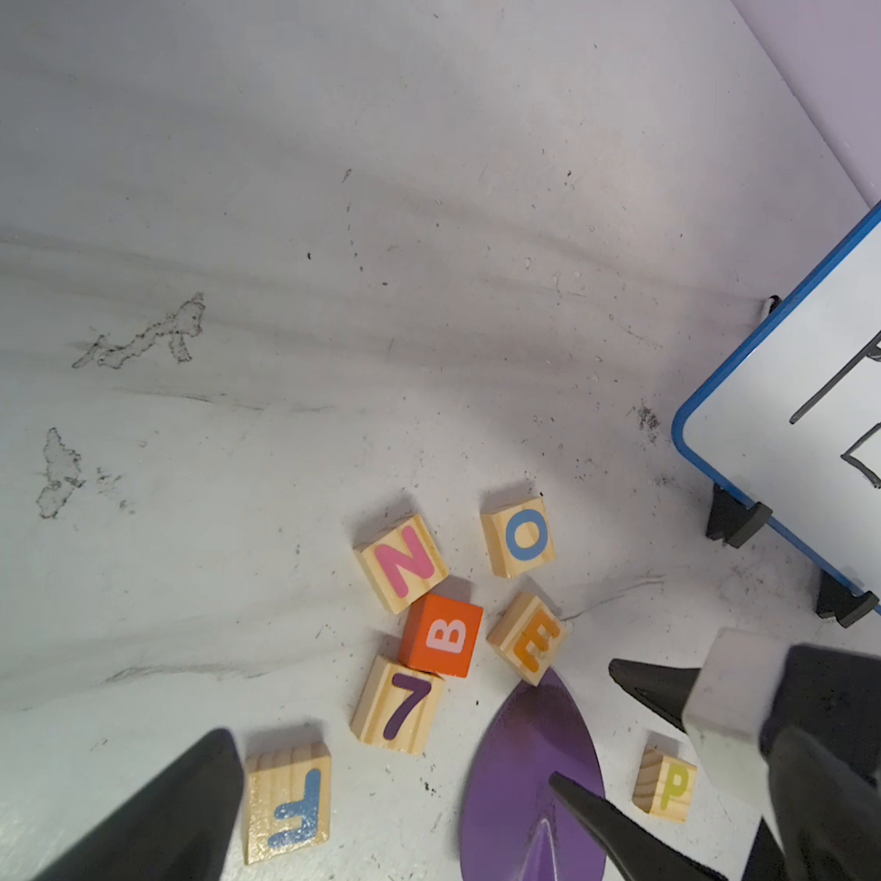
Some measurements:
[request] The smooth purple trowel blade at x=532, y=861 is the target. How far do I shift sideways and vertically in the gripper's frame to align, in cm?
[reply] Shift 0.9 cm right and 16.4 cm down.
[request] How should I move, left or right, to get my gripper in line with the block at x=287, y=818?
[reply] My answer: left.
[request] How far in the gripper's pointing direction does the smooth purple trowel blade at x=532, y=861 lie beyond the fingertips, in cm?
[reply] Around 7.0 cm to go.
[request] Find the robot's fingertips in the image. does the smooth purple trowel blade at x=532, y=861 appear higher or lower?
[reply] The smooth purple trowel blade at x=532, y=861 is lower in the image.
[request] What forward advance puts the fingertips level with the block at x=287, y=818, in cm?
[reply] Still 5.5 cm.
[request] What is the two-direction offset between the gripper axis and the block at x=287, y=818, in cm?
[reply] Move the gripper 8.3 cm left and 10.9 cm down.
